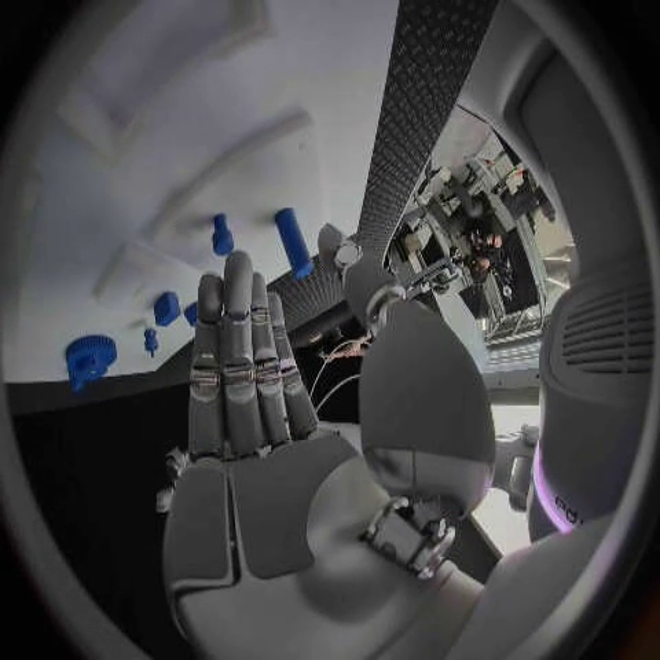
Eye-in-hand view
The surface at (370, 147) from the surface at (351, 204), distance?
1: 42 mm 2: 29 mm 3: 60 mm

3

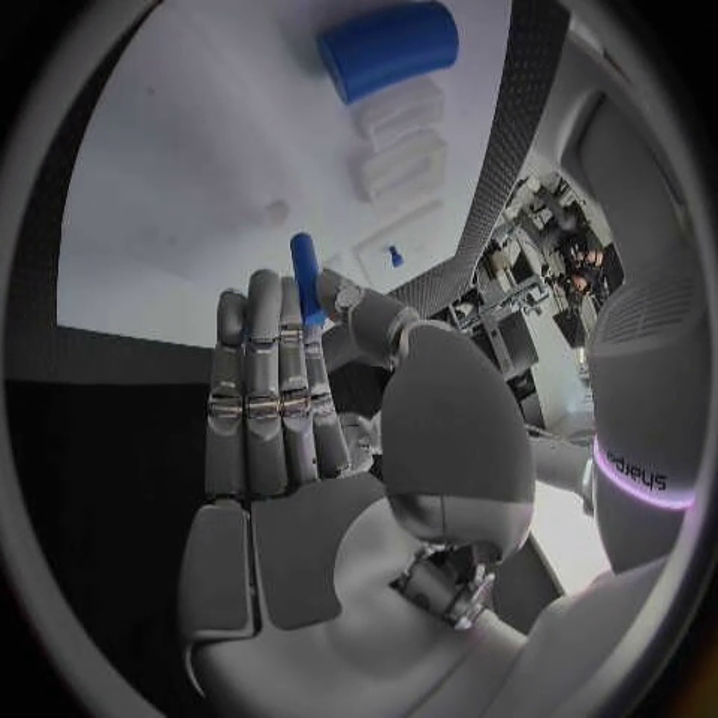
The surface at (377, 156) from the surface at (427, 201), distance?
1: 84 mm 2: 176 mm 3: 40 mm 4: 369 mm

1

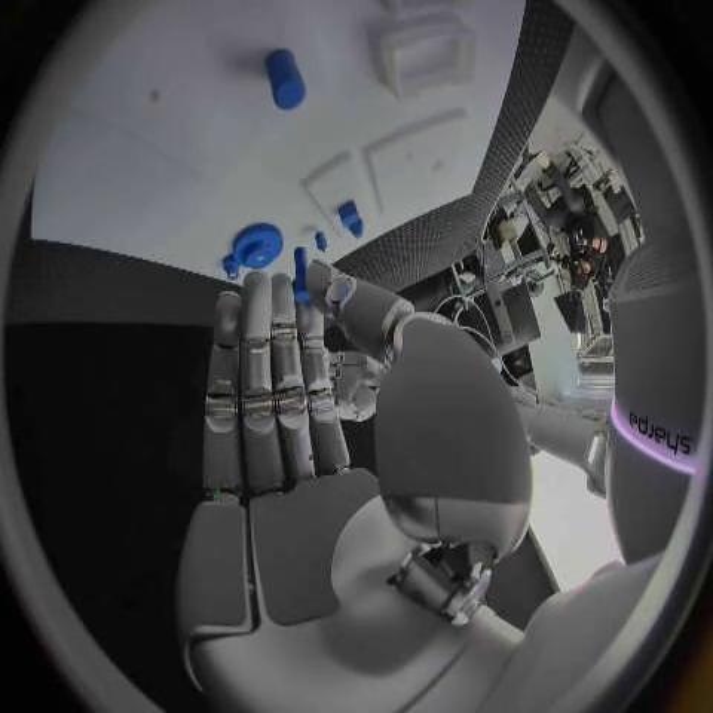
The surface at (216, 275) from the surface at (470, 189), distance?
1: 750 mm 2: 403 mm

2

